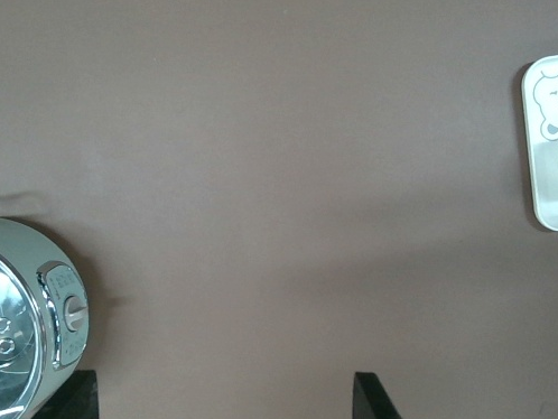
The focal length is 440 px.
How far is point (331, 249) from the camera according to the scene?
575 mm

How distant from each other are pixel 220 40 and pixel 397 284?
39.1cm

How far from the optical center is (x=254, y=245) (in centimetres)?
57.0

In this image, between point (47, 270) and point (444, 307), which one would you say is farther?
point (444, 307)

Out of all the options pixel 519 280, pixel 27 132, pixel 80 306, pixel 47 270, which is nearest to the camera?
pixel 47 270

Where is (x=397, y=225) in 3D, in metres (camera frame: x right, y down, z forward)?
(0.154, 0.022, 0.579)

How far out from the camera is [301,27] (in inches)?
22.24

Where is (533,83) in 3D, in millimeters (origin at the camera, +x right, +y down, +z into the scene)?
(323, -159, 578)

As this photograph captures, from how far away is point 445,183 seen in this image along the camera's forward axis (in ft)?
1.905

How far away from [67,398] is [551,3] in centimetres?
68.9

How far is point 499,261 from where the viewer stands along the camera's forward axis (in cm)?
58.8

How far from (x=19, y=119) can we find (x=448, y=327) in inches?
24.78

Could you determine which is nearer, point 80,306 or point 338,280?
point 80,306

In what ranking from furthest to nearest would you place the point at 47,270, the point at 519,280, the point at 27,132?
the point at 519,280 > the point at 27,132 > the point at 47,270

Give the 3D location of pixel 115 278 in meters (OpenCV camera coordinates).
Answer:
(-0.217, 0.092, 0.561)

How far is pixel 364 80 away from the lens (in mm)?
571

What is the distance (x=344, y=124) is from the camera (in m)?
0.571

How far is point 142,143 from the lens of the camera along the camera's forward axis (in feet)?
1.830

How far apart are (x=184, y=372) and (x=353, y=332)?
0.769 ft

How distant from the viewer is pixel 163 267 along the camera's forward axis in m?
0.564

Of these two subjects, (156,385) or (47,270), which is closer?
(47,270)

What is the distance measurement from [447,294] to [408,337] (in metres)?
0.078

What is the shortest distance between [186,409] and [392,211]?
1.263ft
